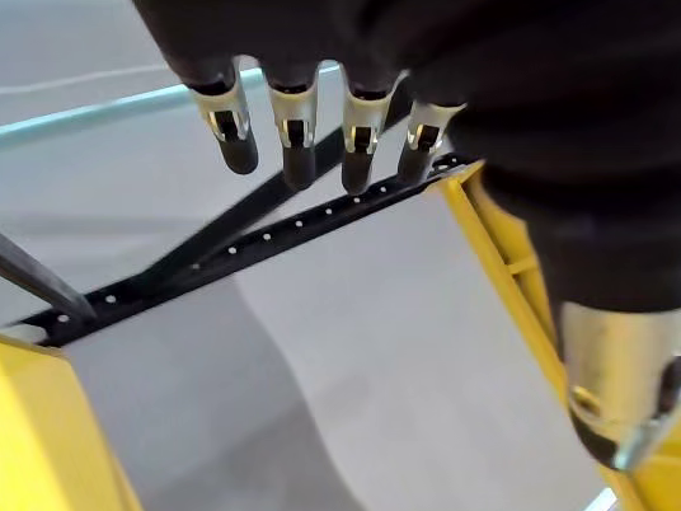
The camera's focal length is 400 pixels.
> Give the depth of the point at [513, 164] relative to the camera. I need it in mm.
73 mm.
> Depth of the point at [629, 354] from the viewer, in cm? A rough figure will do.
9 cm.
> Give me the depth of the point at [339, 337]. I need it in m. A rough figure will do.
0.64 m.
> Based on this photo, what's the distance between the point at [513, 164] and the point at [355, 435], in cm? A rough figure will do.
60 cm.
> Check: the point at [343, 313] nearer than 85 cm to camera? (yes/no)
Yes.
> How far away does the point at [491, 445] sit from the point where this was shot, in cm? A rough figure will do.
68 cm.
